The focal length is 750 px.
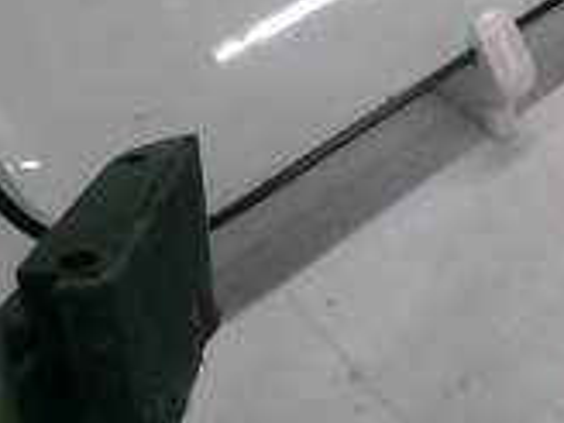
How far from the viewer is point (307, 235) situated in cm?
19.0

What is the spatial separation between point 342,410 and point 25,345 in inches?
3.71

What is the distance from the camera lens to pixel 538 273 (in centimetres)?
17.6

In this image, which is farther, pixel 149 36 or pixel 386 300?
pixel 386 300

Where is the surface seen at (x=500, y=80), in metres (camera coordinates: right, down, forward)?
(0.054, -0.033, 0.182)

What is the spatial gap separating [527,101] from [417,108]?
3.2 centimetres

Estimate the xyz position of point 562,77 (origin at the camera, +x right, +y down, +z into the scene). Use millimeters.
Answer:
(82, -40, 212)

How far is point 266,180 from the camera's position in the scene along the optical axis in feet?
0.547

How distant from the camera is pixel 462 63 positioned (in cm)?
18.3

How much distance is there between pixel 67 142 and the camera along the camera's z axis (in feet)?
0.495

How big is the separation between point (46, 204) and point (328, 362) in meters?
0.068

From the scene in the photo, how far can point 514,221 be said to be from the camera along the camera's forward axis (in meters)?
0.186

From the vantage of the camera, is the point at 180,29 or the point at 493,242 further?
the point at 493,242

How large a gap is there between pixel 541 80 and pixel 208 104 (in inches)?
4.16

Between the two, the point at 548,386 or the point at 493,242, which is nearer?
the point at 548,386

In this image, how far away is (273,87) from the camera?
16.5 centimetres

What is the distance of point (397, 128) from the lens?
8.15 inches

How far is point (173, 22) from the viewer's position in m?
0.157

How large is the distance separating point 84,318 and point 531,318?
0.398ft

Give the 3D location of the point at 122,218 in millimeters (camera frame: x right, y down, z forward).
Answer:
(-18, 1, 89)
